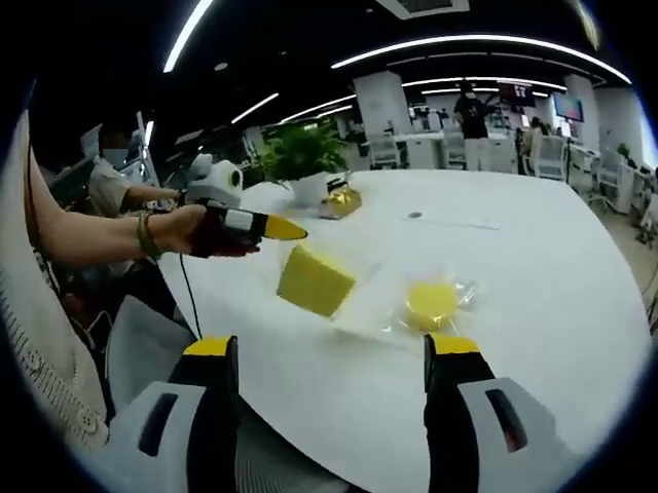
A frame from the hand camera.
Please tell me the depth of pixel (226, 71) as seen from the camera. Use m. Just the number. 2.795
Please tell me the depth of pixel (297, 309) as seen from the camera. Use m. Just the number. 0.386
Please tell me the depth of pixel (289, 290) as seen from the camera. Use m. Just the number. 0.263
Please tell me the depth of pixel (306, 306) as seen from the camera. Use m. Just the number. 0.268
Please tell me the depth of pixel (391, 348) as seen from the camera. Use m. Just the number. 0.268
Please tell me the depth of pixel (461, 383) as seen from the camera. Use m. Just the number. 0.058
